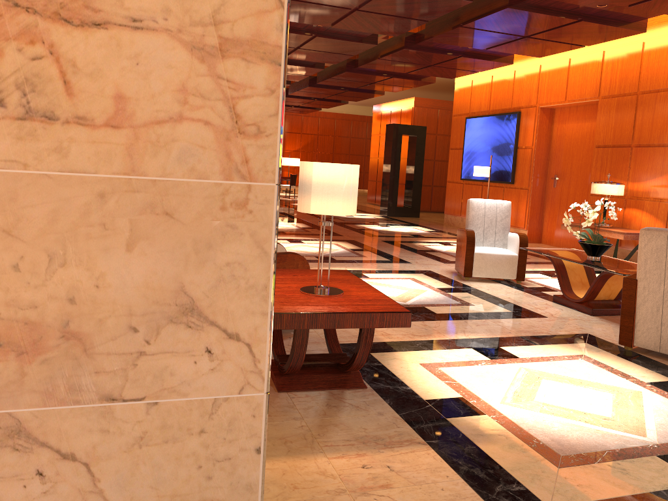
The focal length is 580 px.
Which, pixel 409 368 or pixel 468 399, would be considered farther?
pixel 409 368

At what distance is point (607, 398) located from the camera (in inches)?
134

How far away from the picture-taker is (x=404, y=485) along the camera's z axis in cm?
232

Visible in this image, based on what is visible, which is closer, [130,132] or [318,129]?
[130,132]

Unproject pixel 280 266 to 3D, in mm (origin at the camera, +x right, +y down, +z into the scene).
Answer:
(-386, 284, 4200)

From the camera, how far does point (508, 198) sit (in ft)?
39.0

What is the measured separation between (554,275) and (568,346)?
137 inches

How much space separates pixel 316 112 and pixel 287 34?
25.5 metres

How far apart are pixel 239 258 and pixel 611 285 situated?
4959 mm

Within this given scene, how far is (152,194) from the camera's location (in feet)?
4.88

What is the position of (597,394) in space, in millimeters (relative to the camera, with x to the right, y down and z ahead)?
(1574, 1000, 3448)

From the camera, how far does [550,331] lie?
4844mm

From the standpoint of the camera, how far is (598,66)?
9.65 metres

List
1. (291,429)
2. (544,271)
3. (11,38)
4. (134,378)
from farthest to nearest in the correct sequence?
(544,271) > (291,429) > (134,378) > (11,38)

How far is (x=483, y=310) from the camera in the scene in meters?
5.44

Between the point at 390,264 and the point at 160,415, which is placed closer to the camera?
the point at 160,415

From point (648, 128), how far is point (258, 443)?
8822mm

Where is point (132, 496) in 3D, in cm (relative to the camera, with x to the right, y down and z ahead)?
(-55, 73, 156)

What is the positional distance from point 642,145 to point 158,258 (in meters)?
9.01

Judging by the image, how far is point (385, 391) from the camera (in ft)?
10.8

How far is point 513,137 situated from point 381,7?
17.9ft

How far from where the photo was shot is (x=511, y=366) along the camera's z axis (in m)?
3.87

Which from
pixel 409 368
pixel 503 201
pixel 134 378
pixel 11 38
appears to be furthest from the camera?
pixel 503 201
